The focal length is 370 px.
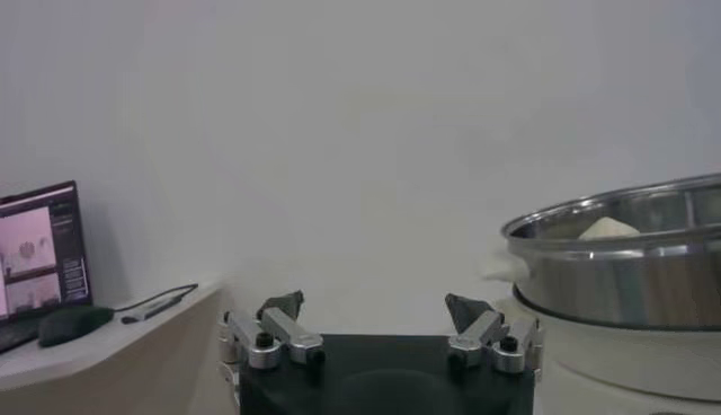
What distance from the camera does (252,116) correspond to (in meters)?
0.715

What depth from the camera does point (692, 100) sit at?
0.659 m

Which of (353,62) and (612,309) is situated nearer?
(612,309)

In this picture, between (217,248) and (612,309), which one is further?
(217,248)

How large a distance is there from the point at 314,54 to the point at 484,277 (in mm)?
526

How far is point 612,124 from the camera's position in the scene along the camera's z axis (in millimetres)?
661

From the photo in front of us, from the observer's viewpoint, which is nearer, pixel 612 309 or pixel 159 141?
pixel 612 309

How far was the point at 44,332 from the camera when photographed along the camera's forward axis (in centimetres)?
49.9

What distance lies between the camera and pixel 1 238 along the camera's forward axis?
0.731m

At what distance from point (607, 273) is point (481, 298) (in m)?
0.407

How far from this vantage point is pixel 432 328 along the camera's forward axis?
0.687 metres

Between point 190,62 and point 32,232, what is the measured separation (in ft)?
1.503

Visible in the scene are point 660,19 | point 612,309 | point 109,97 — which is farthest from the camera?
point 109,97

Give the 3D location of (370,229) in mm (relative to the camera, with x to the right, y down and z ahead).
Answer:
(18, 29, 696)

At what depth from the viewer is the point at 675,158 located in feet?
2.174

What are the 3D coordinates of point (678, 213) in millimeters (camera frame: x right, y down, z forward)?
(401, 0, 464)

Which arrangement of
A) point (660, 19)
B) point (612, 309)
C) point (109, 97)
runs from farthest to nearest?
point (109, 97) > point (660, 19) > point (612, 309)

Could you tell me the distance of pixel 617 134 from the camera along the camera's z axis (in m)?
0.662

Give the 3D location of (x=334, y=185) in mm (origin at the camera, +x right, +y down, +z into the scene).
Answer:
(-50, -53, 701)

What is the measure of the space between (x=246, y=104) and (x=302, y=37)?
0.165m

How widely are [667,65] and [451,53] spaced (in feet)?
1.264

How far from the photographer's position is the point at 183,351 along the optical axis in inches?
29.27

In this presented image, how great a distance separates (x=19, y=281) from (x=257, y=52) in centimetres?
64.2
